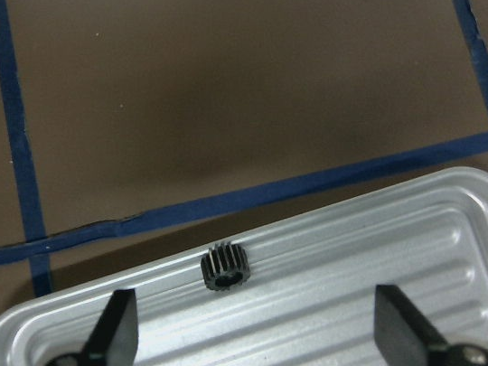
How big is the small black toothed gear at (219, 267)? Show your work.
Actual size ≈ 2.1 cm
Endpoints: (203, 271), (247, 261)
Size in the image = √((247 - 203)² + (271 - 261)²) = 45 px
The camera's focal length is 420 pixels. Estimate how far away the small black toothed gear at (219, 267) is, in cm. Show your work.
Distance = focal length × actual size / size in the image = 420 × 2.1 / 45 = 19.6 cm
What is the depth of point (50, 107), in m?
0.218
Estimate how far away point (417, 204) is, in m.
0.209
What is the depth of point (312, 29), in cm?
22.4
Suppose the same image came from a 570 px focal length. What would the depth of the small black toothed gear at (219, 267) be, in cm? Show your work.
Distance = focal length × actual size / size in the image = 570 × 2.1 / 45 = 26.6 cm
